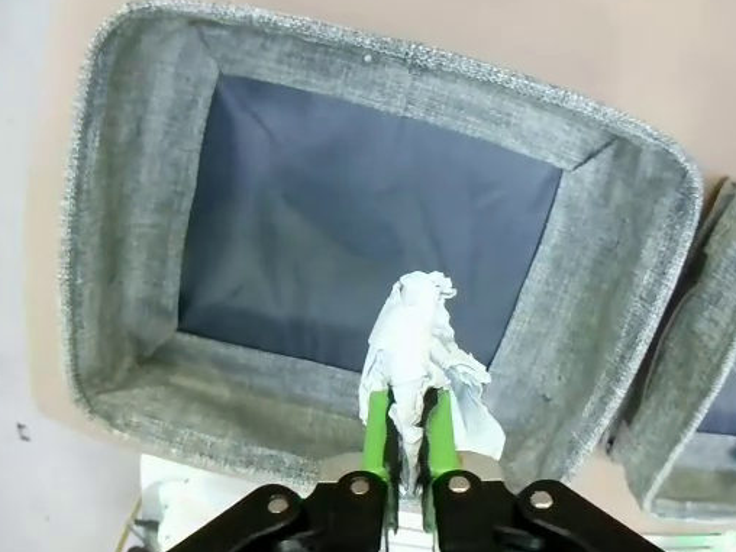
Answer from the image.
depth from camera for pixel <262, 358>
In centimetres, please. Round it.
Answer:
33 centimetres
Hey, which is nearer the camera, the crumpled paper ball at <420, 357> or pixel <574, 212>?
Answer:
the crumpled paper ball at <420, 357>
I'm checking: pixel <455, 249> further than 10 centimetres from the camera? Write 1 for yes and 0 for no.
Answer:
1
